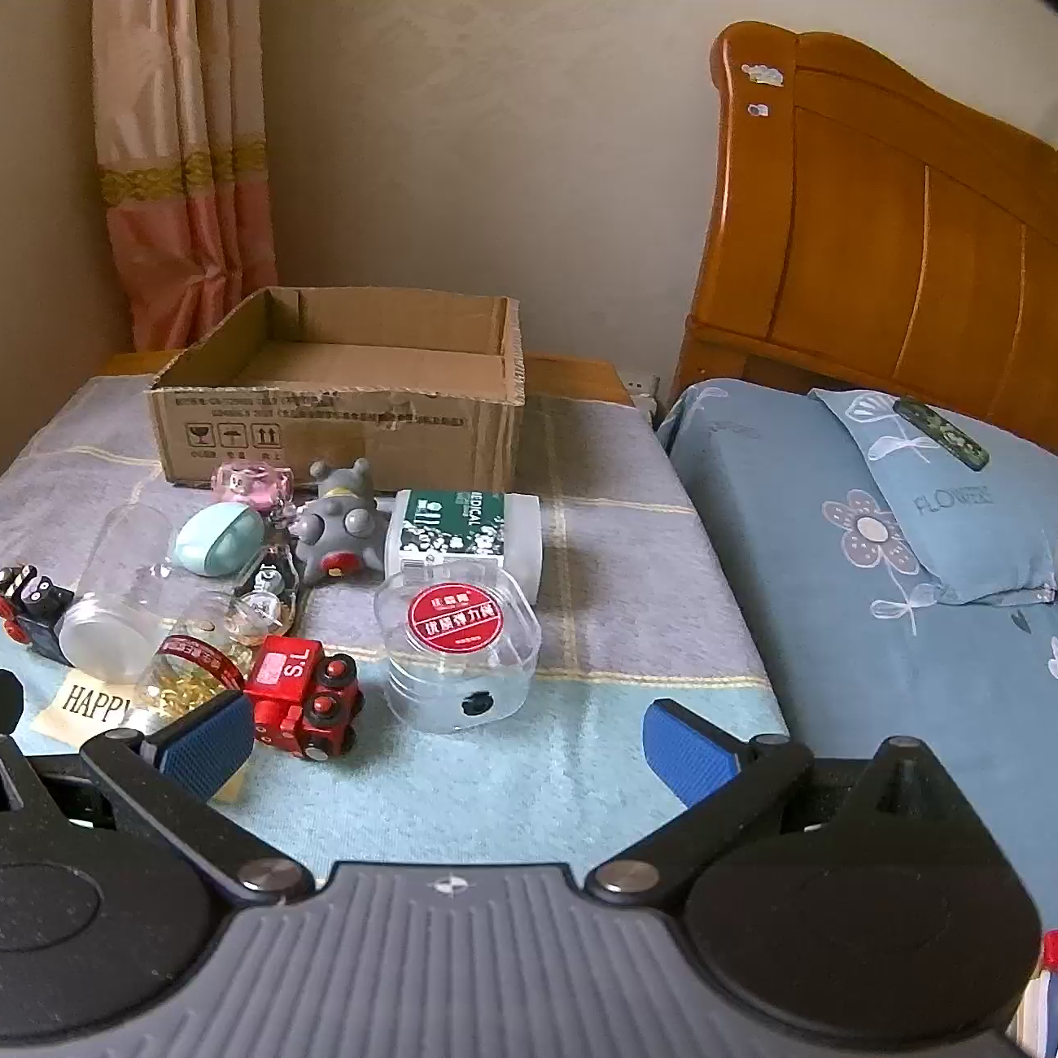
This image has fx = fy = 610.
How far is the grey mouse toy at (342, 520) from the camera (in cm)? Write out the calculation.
True span ≈ 5.7 cm
Endpoints: (290, 528), (387, 514)
Span in pixels = √((387 - 290)² + (528 - 514)²) = 98 px
Distance = focal length · true span / span in pixels = 610 · 5.7 / 98 = 35.5 cm
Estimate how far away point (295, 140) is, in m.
0.861
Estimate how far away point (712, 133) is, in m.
0.758
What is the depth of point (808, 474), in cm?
67.1
